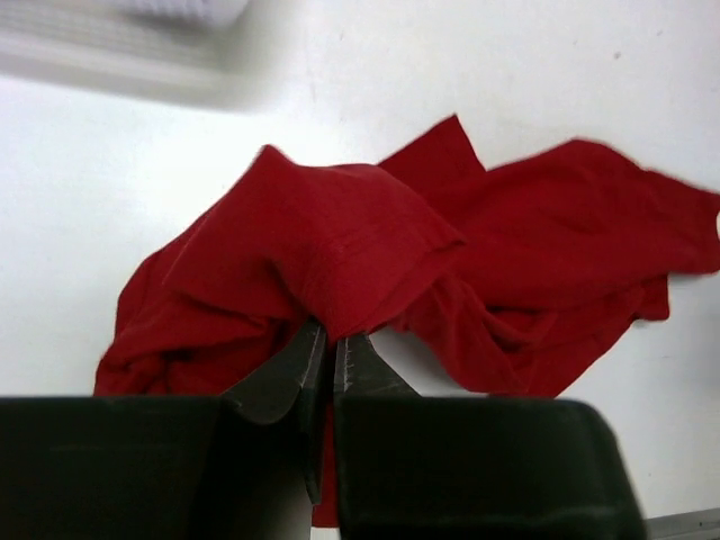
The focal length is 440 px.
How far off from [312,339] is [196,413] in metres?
0.082

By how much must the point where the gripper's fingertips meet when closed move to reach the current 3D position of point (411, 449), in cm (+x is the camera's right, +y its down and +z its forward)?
(1.0, -0.4, -11.7)

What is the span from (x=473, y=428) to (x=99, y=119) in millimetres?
363

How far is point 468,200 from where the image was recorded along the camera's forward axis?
0.381m

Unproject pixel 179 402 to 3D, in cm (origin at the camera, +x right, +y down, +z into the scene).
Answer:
(-1.4, 1.0, 3.5)

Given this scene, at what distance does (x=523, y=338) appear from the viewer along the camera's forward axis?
0.366 meters

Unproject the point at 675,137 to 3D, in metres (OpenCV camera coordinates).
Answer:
(0.357, -0.150, 0.481)

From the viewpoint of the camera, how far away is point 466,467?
0.102 feet

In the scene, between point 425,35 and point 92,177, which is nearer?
point 92,177

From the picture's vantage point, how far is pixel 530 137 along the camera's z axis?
1.389 feet

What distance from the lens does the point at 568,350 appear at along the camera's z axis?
1.300 feet

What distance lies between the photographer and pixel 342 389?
0.084 metres

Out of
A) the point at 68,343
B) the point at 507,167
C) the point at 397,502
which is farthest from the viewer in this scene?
the point at 507,167

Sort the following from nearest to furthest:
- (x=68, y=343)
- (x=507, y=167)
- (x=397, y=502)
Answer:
1. (x=397, y=502)
2. (x=68, y=343)
3. (x=507, y=167)

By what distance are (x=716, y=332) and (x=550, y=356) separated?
23.5 centimetres

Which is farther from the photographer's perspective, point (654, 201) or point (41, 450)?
point (654, 201)

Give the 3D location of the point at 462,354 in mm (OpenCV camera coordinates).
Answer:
(85, 62, 338)

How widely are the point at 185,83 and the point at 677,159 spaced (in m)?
0.507

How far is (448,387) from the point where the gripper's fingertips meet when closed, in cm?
25.7

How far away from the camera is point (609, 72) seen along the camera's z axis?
0.461m

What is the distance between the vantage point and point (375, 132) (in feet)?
1.236

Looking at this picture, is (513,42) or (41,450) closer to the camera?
(41,450)

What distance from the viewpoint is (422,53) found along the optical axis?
39.7 cm

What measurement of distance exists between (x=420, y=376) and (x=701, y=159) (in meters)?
0.415

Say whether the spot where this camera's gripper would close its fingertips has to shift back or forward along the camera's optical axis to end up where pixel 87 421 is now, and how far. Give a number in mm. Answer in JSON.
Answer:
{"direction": "back", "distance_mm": 116}

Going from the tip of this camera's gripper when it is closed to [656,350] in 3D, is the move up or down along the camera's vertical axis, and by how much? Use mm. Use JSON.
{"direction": "down", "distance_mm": 61}

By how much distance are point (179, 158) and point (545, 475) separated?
1.137 feet
